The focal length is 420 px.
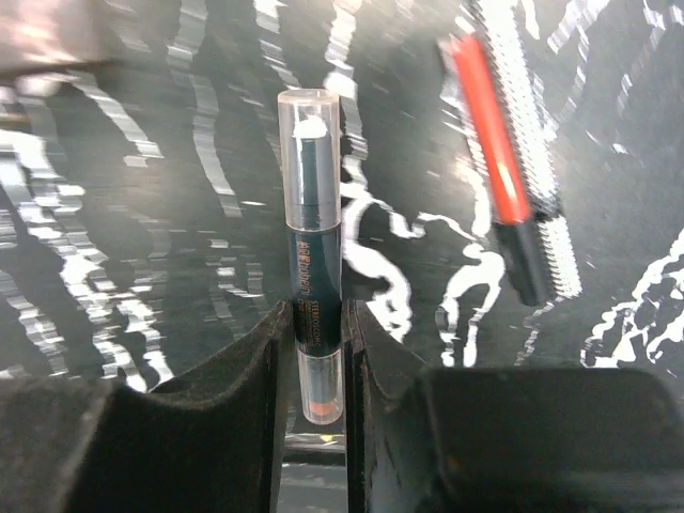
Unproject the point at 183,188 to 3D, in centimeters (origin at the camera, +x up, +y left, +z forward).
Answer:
(2.9, 6.4, 16.9)

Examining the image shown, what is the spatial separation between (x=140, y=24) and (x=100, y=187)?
0.067m

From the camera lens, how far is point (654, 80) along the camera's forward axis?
0.439 ft

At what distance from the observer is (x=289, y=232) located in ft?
0.416

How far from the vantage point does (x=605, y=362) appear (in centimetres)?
18.6

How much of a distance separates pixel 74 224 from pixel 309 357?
12.4 centimetres

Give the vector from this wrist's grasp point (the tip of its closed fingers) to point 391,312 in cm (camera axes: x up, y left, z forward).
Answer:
(-0.6, -3.0, 3.6)

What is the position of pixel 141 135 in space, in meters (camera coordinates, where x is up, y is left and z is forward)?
(0.048, 0.078, 0.161)

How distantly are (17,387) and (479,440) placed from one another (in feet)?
0.116

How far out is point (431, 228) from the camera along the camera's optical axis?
16.5 cm

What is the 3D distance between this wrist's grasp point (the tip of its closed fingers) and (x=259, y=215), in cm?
4.9

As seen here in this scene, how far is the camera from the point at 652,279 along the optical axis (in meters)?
0.165

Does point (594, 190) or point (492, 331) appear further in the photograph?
point (492, 331)

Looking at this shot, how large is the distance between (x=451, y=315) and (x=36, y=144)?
185 mm

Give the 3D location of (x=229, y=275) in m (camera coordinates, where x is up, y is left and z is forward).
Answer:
(-0.006, 0.050, 0.186)

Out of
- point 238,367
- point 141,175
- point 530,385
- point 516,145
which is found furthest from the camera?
point 141,175

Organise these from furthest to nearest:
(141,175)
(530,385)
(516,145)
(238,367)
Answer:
(141,175) → (516,145) → (238,367) → (530,385)

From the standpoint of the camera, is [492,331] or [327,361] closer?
[327,361]

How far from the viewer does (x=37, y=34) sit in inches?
5.82

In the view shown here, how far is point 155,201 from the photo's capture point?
0.173 metres

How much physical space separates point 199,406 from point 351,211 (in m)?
0.131

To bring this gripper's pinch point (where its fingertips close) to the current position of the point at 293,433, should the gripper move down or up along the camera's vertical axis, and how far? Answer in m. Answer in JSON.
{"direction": "down", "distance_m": 0.078}

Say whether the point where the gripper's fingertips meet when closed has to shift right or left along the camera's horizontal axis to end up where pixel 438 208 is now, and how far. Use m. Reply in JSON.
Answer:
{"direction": "right", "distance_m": 0.045}

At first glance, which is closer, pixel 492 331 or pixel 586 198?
pixel 586 198

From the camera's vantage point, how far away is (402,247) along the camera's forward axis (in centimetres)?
17.1

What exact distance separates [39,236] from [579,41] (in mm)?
227

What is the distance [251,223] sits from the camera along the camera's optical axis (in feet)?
0.568
